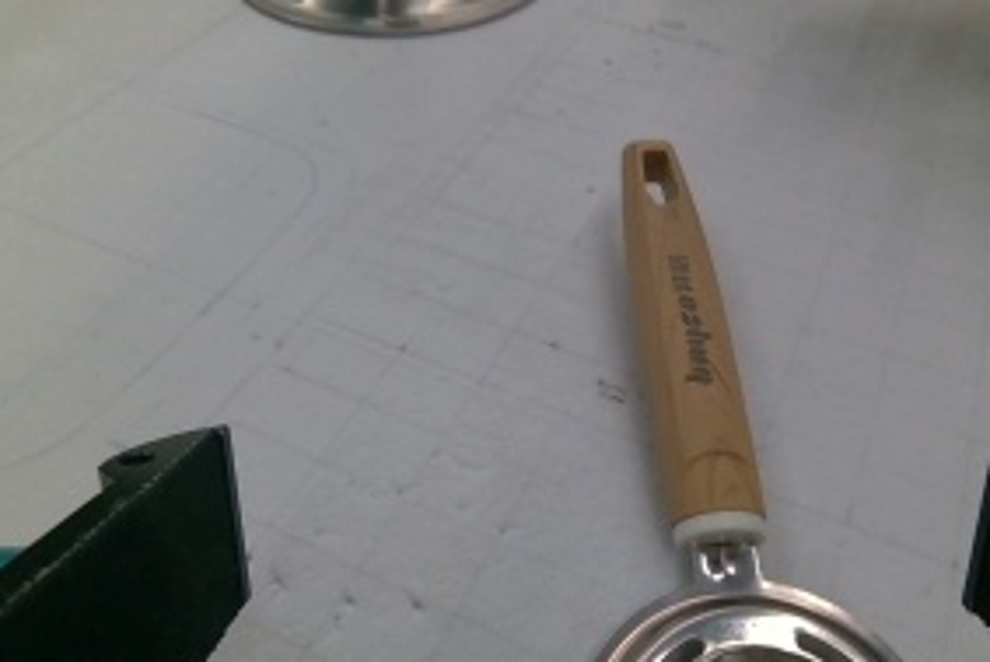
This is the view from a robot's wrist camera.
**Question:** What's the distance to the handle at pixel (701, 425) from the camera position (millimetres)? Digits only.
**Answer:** 167

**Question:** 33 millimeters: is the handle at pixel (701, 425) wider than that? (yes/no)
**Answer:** No.

